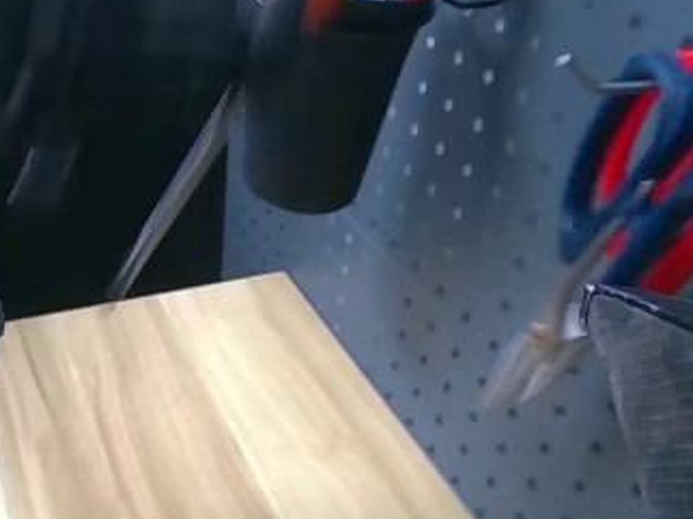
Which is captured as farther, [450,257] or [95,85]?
[450,257]

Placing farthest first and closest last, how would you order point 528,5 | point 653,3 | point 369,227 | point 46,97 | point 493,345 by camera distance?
point 369,227
point 493,345
point 528,5
point 653,3
point 46,97

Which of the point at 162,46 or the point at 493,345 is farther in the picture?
the point at 493,345

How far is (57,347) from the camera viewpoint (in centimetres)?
55.6

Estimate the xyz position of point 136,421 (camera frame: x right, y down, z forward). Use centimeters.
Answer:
(-12.8, 9.9, 50.6)

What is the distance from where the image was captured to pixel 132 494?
45.7cm

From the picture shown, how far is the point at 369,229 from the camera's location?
1.728ft

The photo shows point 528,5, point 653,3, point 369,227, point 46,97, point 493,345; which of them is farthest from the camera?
point 369,227

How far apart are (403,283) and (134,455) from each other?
0.185 m

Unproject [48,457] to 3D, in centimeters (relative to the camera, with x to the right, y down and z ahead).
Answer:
(-17.1, 11.5, 47.0)

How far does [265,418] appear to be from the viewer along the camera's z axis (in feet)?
1.709

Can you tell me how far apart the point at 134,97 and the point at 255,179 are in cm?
16.5

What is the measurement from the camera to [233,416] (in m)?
0.520

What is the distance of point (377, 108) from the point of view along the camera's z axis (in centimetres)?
37.6

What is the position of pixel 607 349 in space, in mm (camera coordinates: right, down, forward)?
(31, 11, 108)

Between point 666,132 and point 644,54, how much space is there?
0.033 m

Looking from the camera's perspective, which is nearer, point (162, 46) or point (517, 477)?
point (162, 46)

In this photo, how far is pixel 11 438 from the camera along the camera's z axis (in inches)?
18.89

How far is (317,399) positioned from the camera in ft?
1.773

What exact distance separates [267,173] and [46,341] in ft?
0.836

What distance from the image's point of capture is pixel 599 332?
0.111m

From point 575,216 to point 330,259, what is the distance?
297 millimetres

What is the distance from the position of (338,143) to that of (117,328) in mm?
277
